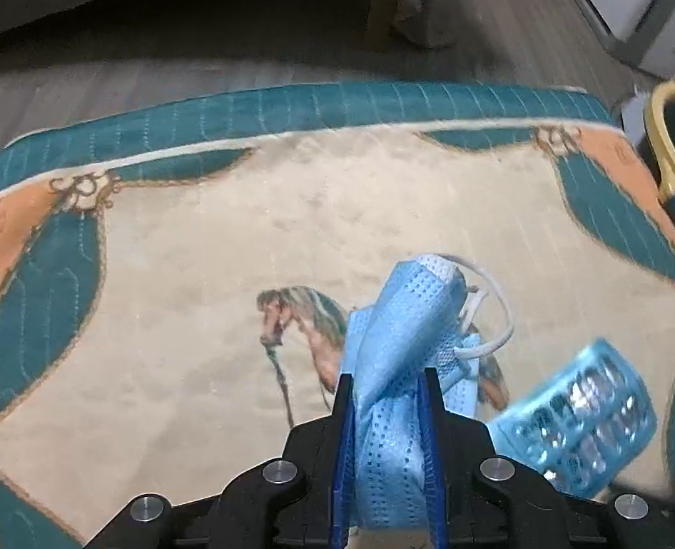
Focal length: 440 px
Operator: I want to know how far the spot at pixel (409, 89) is from the camera. Give it in mm. Tell me briefly.
Robot: Its depth is about 287 millimetres.
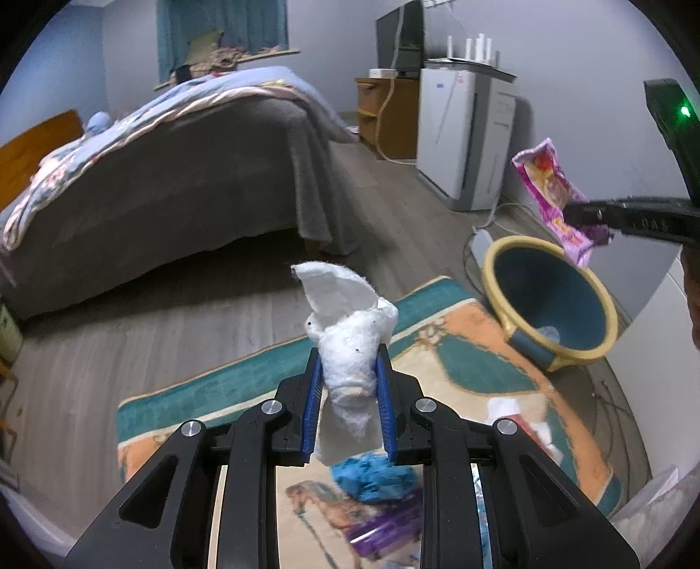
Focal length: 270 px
Operator: I want to know how far the spot at pixel (326, 507) is from the camera. Give it in mm. Tell me briefly.
Robot: Its depth is about 185 millimetres.
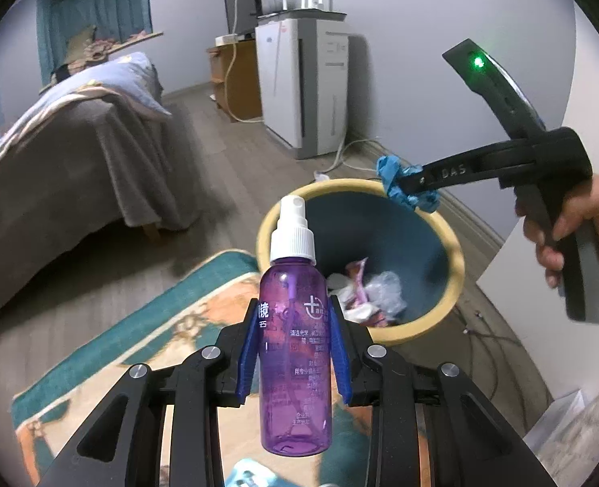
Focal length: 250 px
Operator: I want to know how far the spot at pixel (86, 281) is from the camera. Give it in mm. Tell me briefly.
Robot: Its depth is about 555 millimetres.
